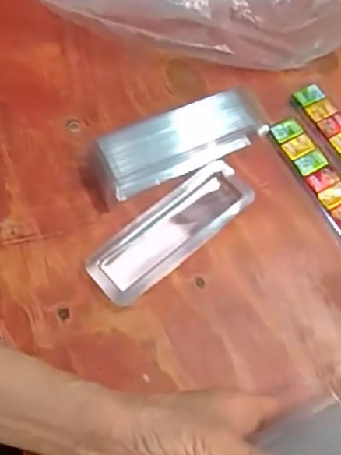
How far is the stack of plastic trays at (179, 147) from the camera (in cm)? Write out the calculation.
Opposite edges: (97, 176), (259, 108)
Physical size ≈ 13.6 cm
Size in the image = √((259 - 97)² + (176 - 108)²) = 176 px
Focal length ≈ 560 px
Distance from the camera = focal length × physical size / size in the image = 560 × 13.6 / 176 = 43.3 cm
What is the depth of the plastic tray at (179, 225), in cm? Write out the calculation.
Opposite edges: (99, 288), (239, 177)
Physical size ≈ 13.5 cm
Size in the image = √((239 - 99)² + (288 - 177)²) = 179 px
Distance from the camera = focal length × physical size / size in the image = 560 × 13.5 / 179 = 42.2 cm
